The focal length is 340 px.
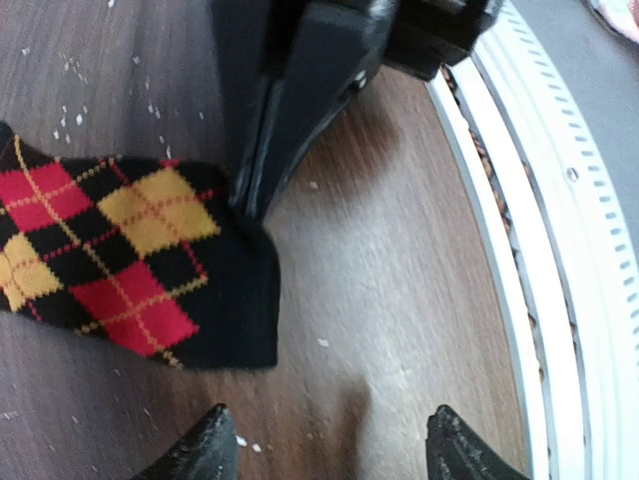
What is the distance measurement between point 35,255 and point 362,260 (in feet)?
0.469

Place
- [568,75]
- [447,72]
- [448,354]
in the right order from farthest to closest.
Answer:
[568,75] → [447,72] → [448,354]

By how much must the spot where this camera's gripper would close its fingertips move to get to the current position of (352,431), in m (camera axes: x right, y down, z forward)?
(0.009, 0.019, 0.027)

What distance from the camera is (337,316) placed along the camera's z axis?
0.130 metres

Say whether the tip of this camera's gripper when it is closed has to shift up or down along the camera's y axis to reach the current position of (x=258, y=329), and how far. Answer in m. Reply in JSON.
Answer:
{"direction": "up", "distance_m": 0.023}

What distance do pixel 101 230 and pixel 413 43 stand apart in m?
0.140

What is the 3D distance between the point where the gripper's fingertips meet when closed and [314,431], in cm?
3.1

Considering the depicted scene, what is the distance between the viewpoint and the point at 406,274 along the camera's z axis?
0.455 feet

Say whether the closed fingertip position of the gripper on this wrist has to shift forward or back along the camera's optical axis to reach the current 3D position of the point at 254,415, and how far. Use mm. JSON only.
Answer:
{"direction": "forward", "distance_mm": 23}

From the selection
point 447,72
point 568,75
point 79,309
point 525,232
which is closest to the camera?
point 79,309

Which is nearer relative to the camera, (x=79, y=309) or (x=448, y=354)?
(x=79, y=309)

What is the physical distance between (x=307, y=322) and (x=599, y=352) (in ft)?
0.552

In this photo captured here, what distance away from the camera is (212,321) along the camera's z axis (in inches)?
4.68

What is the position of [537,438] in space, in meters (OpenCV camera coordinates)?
(0.106, 0.095, 0.130)

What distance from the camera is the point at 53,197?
0.115 m

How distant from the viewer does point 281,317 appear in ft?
0.416

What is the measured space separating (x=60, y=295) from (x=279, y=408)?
0.329 feet

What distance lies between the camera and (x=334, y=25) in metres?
0.071

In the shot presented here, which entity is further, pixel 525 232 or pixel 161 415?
pixel 525 232

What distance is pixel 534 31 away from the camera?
0.204 m

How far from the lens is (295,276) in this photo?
13.1 centimetres

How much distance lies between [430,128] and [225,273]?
0.399ft

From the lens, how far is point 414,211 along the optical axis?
14.6 centimetres

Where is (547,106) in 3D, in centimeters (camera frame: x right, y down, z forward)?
(14.8, -9.7, 18.0)

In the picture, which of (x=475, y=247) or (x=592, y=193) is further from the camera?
(x=592, y=193)

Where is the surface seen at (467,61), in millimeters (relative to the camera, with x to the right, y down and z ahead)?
(89, -119, 178)

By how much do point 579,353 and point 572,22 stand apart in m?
0.325
